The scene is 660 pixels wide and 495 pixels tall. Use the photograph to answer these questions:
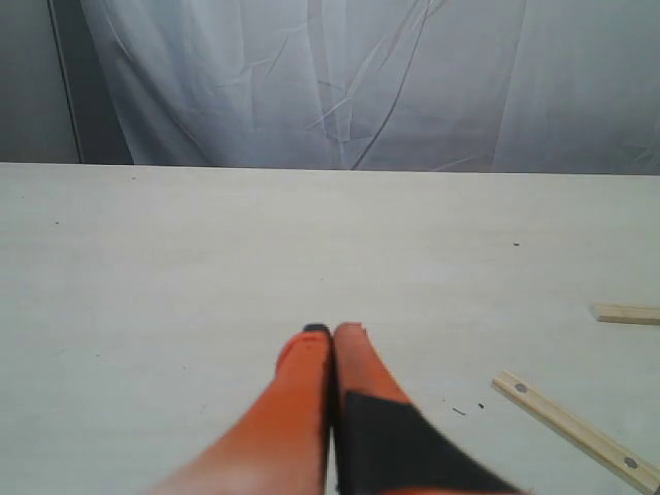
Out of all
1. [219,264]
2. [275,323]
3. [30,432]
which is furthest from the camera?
[219,264]

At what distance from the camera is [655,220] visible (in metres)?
0.623

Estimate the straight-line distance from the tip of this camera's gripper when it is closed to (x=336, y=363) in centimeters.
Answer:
2.3

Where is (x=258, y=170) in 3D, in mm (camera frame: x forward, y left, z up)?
(688, 96, 73)

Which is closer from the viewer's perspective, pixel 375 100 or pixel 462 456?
pixel 462 456

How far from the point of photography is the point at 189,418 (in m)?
0.332

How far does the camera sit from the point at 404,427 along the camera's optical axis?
75mm

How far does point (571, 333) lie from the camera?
1.401 feet

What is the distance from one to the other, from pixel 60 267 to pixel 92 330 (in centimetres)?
10.3

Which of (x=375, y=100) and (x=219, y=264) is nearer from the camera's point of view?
(x=219, y=264)

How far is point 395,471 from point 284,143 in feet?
2.589

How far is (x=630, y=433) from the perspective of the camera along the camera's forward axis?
1.114 feet

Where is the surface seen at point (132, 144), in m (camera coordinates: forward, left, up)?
(0.979, 0.376, 0.152)

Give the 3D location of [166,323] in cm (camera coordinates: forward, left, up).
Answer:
(41.0, 13.1, -8.0)

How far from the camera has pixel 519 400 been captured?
0.360 metres

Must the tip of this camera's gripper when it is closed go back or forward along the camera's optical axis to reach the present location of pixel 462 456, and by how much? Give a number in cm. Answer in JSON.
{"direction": "back", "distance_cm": 5.1}

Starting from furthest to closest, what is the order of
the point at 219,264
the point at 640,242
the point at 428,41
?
the point at 428,41, the point at 640,242, the point at 219,264

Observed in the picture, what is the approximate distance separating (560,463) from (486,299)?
0.165 metres

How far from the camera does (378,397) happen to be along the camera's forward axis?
0.275 ft

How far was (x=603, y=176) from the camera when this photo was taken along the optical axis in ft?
2.423

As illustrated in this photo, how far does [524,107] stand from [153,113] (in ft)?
2.053

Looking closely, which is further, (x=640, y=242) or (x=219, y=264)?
(x=640, y=242)

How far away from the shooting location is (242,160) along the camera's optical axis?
86.9 cm

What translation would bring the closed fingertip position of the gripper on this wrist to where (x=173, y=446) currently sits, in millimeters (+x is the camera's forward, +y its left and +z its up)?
(194, 97, -104)

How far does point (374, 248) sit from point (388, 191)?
5.74 inches

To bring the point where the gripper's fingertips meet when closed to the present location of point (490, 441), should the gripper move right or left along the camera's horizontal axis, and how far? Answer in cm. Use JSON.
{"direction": "right", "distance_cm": 10.2}

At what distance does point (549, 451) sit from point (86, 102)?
93.9 centimetres
